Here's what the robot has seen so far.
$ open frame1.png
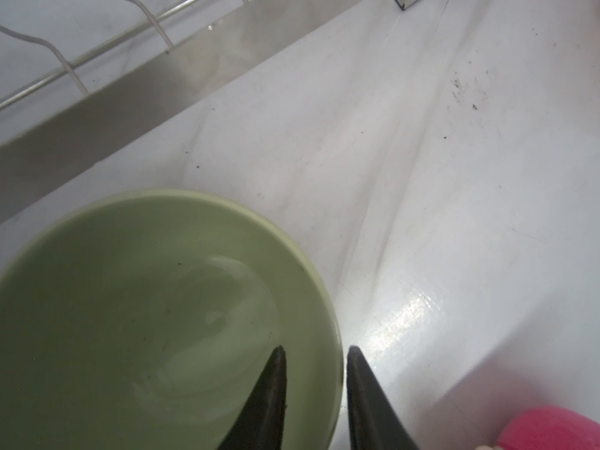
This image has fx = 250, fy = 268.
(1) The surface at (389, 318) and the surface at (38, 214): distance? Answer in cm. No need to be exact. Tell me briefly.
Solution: Estimated: 20 centimeters.
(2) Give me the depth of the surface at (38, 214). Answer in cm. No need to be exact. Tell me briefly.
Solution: Around 14 centimeters.
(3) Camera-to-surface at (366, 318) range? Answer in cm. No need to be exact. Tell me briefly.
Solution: Looks like 15 centimeters.
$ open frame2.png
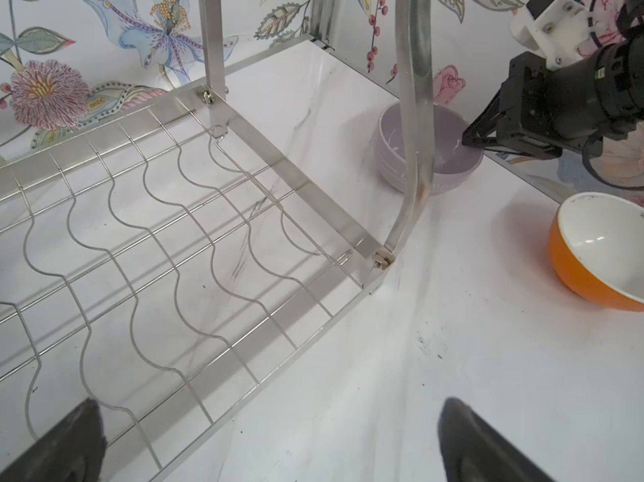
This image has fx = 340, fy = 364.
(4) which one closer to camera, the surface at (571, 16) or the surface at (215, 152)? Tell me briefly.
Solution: The surface at (571, 16).
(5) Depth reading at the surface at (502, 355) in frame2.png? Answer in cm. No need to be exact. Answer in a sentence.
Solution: It's roughly 34 centimeters from the lens.
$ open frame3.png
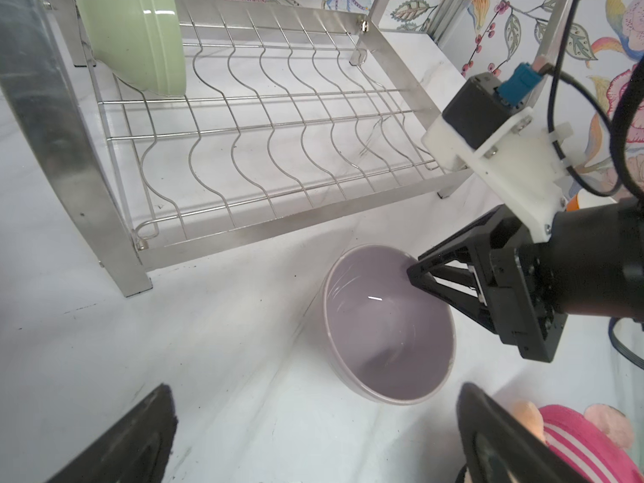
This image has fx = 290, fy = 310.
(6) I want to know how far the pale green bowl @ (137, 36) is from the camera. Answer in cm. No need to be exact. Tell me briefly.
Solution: 22 centimeters from the camera.
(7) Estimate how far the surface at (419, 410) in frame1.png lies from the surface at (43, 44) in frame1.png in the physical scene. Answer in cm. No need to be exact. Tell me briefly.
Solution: 29 centimeters or so.
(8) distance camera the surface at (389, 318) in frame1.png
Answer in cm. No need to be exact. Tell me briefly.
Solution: About 15 centimeters.
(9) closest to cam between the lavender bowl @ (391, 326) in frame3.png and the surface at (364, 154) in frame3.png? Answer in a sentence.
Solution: The lavender bowl @ (391, 326) in frame3.png is closer.
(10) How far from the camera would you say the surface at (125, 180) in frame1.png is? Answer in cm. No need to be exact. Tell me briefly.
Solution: 15 centimeters.
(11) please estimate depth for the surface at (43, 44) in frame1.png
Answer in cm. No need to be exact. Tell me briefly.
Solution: Roughly 15 centimeters.
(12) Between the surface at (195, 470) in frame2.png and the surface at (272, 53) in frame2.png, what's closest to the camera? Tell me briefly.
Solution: Going with the surface at (195, 470) in frame2.png.
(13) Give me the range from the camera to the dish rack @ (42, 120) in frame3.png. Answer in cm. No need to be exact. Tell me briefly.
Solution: 11 centimeters or so.
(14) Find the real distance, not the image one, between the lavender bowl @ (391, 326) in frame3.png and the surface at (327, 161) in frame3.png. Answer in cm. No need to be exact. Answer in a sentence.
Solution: I'd say 19 centimeters.
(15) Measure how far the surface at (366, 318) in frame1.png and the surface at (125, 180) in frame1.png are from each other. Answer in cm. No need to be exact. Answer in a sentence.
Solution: I get 16 centimeters.
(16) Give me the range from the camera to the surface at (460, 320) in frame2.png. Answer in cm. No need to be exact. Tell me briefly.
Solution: Roughly 35 centimeters from the viewpoint.
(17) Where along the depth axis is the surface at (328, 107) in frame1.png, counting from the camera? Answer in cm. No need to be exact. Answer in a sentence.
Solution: I'd estimate 15 centimeters.
